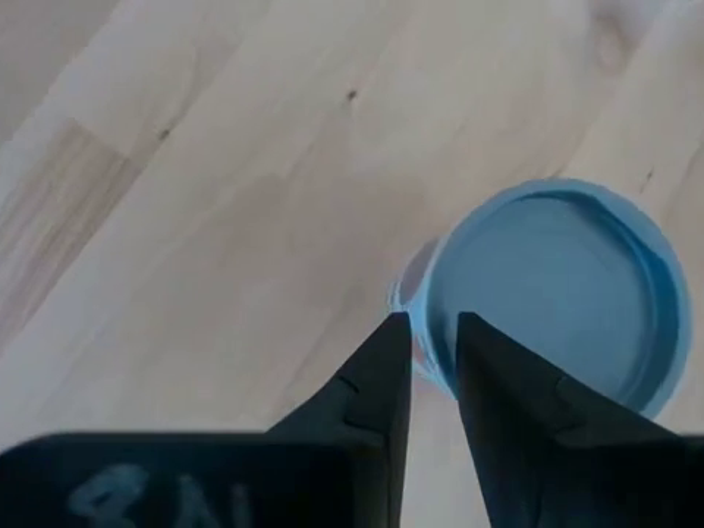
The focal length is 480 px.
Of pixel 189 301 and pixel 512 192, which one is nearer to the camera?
pixel 512 192

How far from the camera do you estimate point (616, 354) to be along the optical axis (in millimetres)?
114

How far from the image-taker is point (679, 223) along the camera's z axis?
0.660 ft

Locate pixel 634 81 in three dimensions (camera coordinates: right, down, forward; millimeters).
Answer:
(128, -83, 206)

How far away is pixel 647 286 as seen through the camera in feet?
0.377

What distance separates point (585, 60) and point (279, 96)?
136 millimetres

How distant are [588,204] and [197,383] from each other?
0.480ft

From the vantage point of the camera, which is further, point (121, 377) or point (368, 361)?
point (121, 377)

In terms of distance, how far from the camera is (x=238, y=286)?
185 mm

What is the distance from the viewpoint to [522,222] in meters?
0.114

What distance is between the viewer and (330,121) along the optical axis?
0.193 m

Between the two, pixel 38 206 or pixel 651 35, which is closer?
pixel 38 206

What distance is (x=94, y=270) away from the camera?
0.596 feet

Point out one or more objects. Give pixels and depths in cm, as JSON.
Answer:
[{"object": "lid", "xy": [424, 301], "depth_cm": 10.7}]

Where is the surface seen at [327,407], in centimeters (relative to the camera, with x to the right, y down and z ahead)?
(-0.3, 1.9, 6.4)

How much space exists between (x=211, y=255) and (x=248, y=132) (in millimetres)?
51

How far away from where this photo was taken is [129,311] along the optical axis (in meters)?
0.181

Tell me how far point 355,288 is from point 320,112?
7.3 cm
